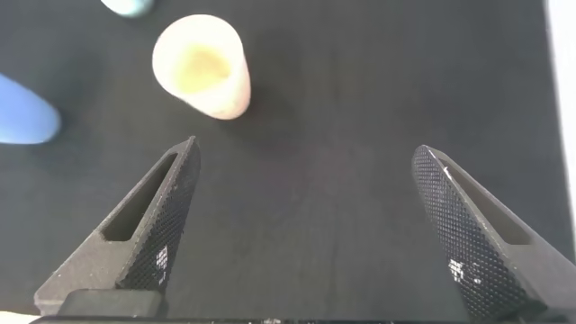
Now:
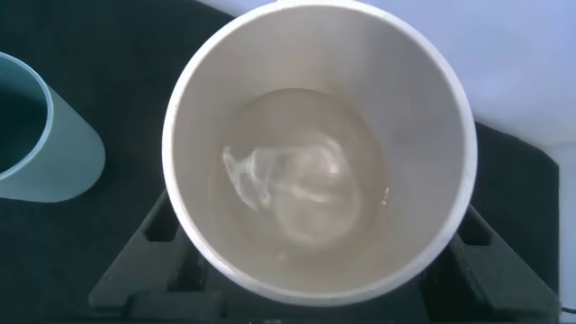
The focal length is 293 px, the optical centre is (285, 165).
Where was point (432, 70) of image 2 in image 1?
out of view
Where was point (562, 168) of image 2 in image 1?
out of view
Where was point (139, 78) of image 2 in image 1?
out of view
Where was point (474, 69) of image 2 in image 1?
out of view
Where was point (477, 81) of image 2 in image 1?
out of view
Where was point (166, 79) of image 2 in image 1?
out of view
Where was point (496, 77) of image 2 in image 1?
out of view
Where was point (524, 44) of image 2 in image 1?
out of view
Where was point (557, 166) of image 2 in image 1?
out of view
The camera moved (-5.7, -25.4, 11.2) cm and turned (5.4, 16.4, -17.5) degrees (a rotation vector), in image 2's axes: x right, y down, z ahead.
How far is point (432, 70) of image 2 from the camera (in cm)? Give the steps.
Same point in image 1: out of view, so can't triangulate
Depth ≈ 7.8 cm
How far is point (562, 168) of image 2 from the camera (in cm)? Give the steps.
Same point in image 1: out of view, so can't triangulate
Depth ≈ 37.5 cm
